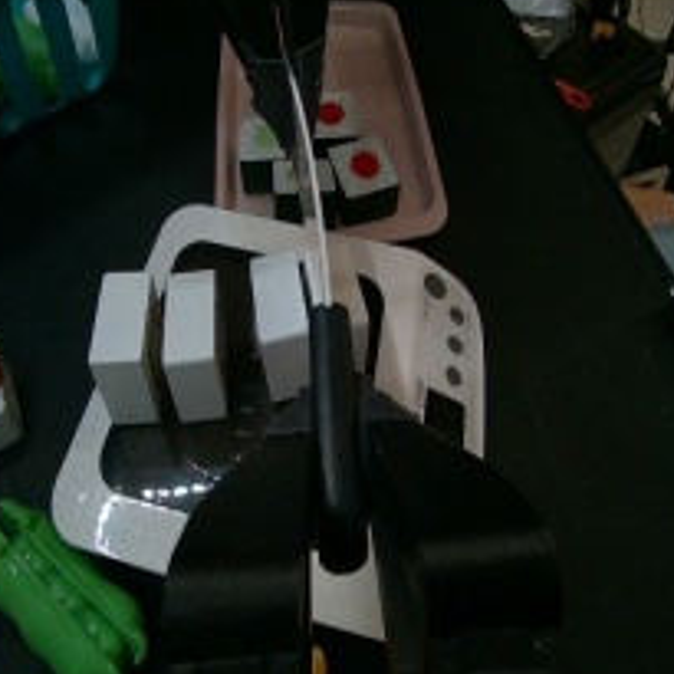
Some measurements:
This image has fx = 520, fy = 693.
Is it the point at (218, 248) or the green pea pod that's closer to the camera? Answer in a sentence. Checking the point at (218, 248) against the green pea pod, the one with less depth is the green pea pod.
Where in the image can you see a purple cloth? The camera can't see the purple cloth from here.
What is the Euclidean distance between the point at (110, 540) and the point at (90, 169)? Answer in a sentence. The point at (110, 540) and the point at (90, 169) sit about 199 millimetres from each other.
